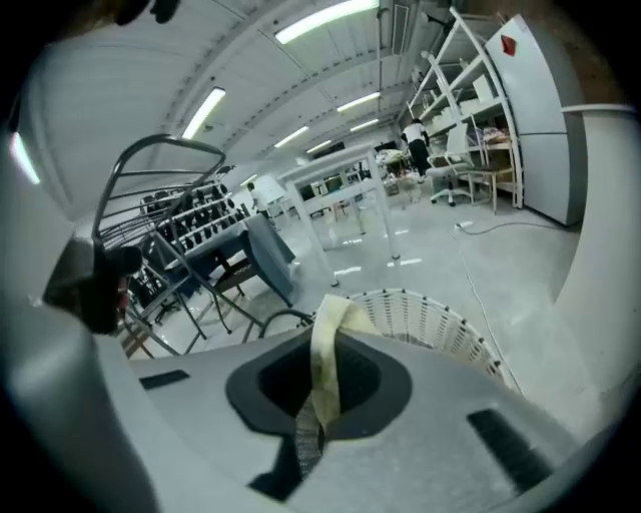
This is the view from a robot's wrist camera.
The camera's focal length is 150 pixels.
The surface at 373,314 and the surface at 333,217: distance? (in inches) 114.2 in
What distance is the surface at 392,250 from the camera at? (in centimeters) 105.0 cm
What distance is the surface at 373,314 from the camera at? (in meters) 0.335 m
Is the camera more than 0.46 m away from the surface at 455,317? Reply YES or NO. NO
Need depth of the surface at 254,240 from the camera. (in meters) 0.794 m
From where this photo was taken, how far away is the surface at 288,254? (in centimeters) 146.4 cm
